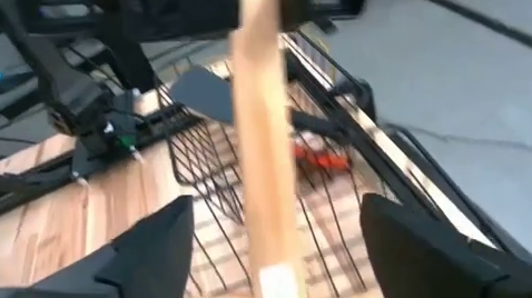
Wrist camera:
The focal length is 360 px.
[request] How far do I need to slide sideways to line up with the handle at pixel (259, 168)? In centimeters, please. Answer in JSON. Count right as positive.
[reply] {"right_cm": -0.7}
[request] How far ahead of the fingertips, along the gripper's axis, is the handle at pixel (259, 168)? In centimeters, please. Answer in JSON.
[reply] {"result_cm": 2.6}
